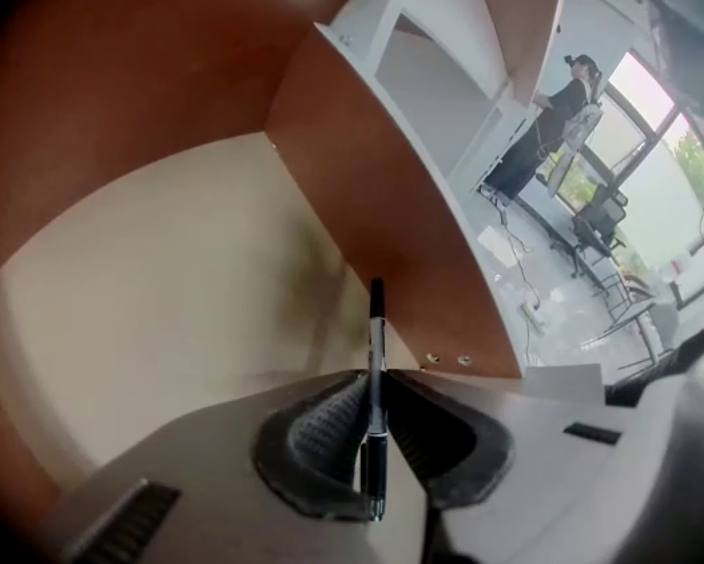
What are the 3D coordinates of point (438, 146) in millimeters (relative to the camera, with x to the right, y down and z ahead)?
(250, -401, 482)

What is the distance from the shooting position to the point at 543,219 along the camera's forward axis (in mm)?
1735

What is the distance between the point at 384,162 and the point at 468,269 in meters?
0.087

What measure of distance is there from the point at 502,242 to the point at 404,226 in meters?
1.528

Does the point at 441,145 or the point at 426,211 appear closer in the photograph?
the point at 426,211

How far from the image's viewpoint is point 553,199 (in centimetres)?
154.4

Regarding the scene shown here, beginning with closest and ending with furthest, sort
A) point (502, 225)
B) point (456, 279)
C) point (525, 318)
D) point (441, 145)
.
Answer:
point (456, 279) → point (441, 145) → point (525, 318) → point (502, 225)

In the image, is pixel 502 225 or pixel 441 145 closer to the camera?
pixel 441 145

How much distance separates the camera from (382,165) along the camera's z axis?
11.1 cm

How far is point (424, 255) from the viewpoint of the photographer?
5.21 inches

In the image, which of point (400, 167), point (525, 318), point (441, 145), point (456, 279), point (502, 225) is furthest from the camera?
point (502, 225)

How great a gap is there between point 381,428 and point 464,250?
0.116 m

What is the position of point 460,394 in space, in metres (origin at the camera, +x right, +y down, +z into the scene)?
(0.043, 0.047, 0.070)

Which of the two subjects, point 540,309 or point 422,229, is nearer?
point 422,229

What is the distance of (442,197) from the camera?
101 millimetres

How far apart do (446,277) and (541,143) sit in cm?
206.9

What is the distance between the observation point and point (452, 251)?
11.7cm

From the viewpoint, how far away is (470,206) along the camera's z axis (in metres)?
1.325

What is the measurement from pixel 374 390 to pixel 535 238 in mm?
2279

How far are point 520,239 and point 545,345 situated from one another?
37.61 inches

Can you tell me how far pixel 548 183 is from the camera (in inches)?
58.63

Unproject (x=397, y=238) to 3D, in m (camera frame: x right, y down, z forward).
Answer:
(0.032, -0.031, 0.138)

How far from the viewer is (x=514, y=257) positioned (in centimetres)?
115.9
